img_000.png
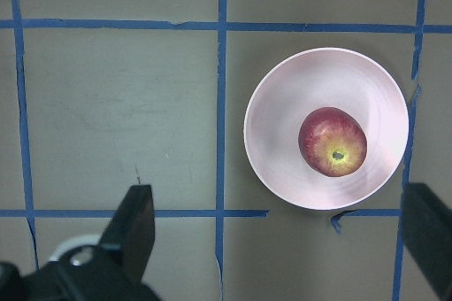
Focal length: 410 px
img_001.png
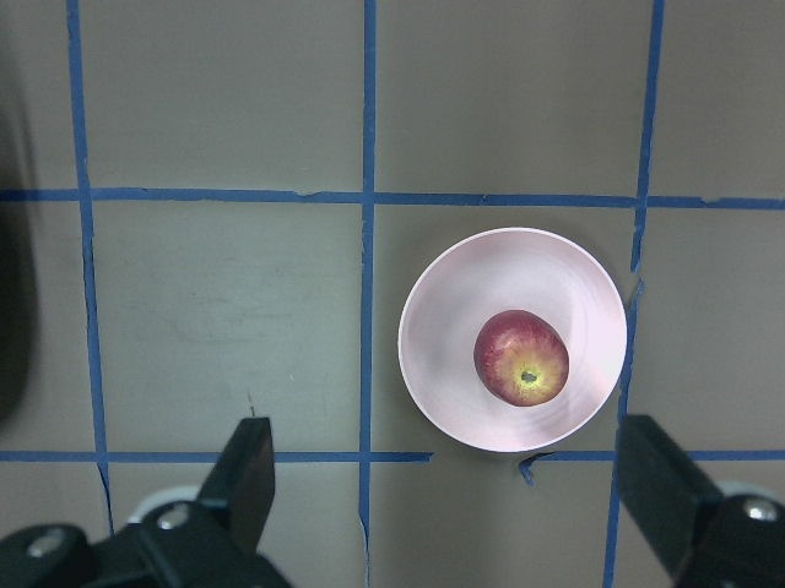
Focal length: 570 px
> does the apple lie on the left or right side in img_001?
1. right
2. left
1
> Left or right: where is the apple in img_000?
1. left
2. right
2
